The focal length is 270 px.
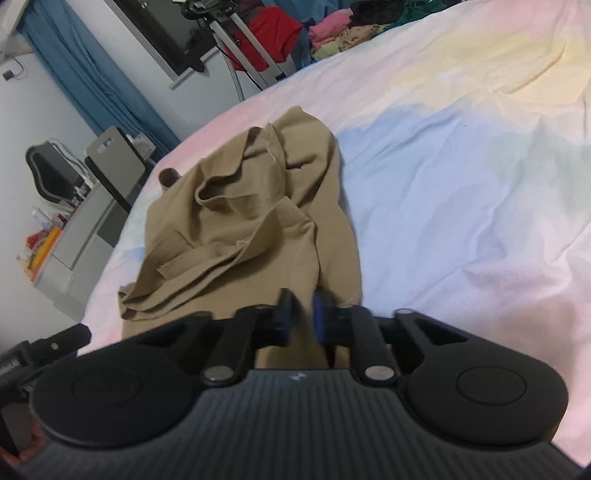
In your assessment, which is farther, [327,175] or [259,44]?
[259,44]

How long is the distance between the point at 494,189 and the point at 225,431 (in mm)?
180

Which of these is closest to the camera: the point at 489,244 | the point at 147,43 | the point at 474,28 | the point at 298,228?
the point at 489,244

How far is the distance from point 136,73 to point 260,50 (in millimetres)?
1068

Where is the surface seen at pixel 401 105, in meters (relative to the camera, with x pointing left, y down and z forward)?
(-0.105, -0.129, 0.249)

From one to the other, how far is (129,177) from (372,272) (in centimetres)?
153.7

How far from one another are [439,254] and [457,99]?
6.64 inches

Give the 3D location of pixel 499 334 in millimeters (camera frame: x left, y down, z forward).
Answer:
(-93, 48, 95)

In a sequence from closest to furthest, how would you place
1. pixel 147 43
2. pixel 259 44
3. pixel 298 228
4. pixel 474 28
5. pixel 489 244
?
pixel 489 244
pixel 298 228
pixel 474 28
pixel 259 44
pixel 147 43

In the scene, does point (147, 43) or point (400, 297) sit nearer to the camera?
point (400, 297)

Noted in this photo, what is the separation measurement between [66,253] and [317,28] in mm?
1546

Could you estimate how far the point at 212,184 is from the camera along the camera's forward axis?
0.220 metres

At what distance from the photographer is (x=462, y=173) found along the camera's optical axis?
16.2 centimetres

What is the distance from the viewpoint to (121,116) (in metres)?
1.542

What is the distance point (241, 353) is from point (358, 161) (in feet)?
0.651

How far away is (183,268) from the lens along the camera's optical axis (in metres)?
0.182

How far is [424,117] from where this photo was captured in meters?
0.217

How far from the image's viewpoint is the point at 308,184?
0.203m

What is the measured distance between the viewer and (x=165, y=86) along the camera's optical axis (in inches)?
59.65

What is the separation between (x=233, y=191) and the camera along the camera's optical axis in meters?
0.209

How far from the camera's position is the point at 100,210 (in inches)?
44.20

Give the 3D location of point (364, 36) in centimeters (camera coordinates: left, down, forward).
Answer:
(-25.4, -76.7, 86.6)

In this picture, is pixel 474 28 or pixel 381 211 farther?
pixel 474 28
